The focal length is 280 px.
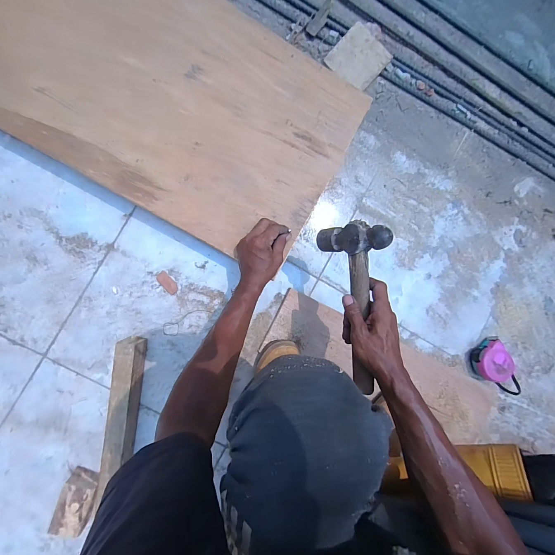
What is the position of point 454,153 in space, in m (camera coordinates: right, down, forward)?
(0.411, -0.287, 0.648)

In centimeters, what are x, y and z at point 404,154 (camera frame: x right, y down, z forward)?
(28.9, -27.9, 63.6)

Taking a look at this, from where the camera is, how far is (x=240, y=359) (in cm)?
58.6

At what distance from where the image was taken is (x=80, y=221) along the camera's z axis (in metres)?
0.55

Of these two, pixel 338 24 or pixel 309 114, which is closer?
pixel 309 114

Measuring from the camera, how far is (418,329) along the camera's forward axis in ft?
2.08

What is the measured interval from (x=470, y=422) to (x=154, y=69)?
969 mm

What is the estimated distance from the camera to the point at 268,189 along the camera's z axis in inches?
20.66

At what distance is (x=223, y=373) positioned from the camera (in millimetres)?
384

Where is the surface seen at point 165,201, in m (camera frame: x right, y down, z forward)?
(-0.202, -0.137, 0.503)

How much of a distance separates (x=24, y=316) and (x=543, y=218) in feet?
3.81

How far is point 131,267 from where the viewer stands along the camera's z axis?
1.848ft

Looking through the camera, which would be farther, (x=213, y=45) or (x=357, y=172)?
(x=357, y=172)

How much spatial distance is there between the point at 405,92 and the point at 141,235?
659mm

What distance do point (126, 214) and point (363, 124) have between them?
54.1 centimetres

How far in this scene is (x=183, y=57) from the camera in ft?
1.67

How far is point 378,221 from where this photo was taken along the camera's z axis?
2.057 ft

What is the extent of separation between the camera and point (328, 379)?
0.22m

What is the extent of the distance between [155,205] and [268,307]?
0.958 feet

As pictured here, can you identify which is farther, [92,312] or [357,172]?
[357,172]

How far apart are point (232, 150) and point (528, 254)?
0.73 meters
